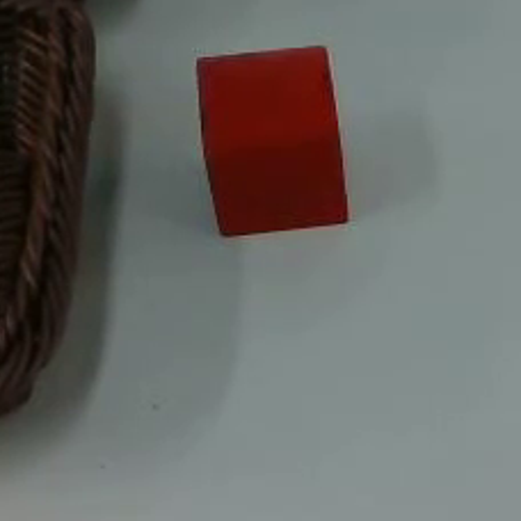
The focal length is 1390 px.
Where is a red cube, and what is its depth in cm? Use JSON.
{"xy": [266, 106], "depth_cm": 49.8}
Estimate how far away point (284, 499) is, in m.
0.452
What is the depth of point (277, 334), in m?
0.496
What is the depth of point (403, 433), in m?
0.467
